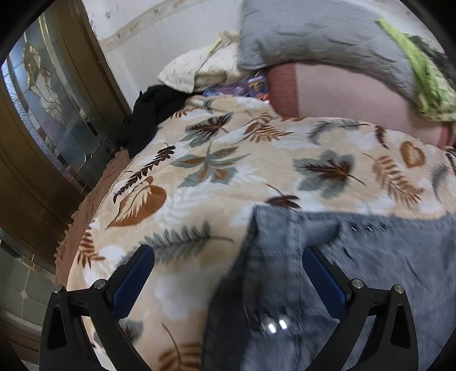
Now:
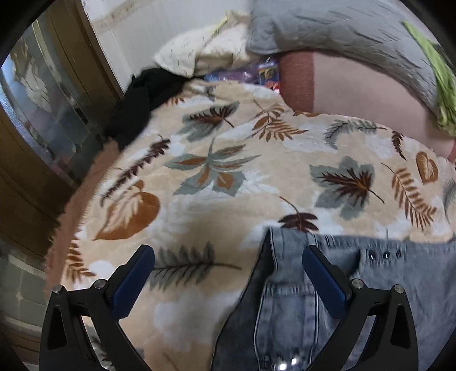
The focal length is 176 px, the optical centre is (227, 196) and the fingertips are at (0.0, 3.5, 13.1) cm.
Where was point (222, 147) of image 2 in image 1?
[218, 148]
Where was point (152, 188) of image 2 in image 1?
[159, 182]
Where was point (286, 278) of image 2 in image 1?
[270, 243]
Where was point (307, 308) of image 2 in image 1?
[290, 268]
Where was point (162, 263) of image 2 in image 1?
[167, 241]
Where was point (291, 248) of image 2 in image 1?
[274, 220]
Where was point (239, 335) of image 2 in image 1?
[231, 299]
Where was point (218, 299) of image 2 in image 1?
[213, 268]
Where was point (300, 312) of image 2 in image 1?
[284, 272]
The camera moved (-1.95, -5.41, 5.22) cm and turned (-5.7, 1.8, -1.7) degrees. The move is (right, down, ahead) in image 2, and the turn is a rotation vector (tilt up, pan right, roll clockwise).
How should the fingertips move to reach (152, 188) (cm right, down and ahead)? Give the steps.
Match in image 1: (159, 182)
Lens distortion: small
Without the rotation = (159, 182) rotated by (5.7, -1.8, 1.7) degrees = (152, 162)
Shift in y = 162 - 188 = -26 px
Pixels from centre = 162 - 196 = -34 px
Depth = (focal length * move down - pixels from centre * move ahead) / shift = (176 * (-5.41) - (-34) * 5.22) / (-26) = (-952.16 - (-177.48)) / (-26) = -774.68 / (-26) = 29.8 cm
Right of the camera: about -13.7 cm
Down from the camera: about -1.3 cm
Offset = (right, down, depth) - fingertips = (-13.7, -1.3, 29.8) - (0.0, 3.5, 13.1) = (-13.7, -4.8, 16.7) cm
Between the fingers? no
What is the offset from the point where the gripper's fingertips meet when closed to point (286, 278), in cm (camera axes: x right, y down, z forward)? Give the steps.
Match in image 1: (270, 243)
Lens distortion: too large to triangulate
Estimated depth: about 18.5 cm
Right of the camera: about 7.1 cm
Down from the camera: about 9.8 cm
Offset = (right, down, depth) - fingertips = (7.1, 9.8, 18.5) - (0.0, 3.5, 13.1) = (7.1, 6.3, 5.4) cm
Between the fingers? no
